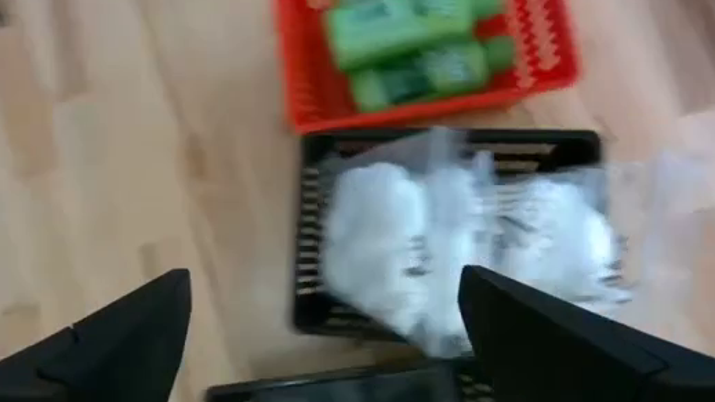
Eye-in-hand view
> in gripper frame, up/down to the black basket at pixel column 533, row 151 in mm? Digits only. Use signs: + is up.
+6
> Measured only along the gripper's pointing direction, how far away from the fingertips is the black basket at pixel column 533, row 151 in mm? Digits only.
133
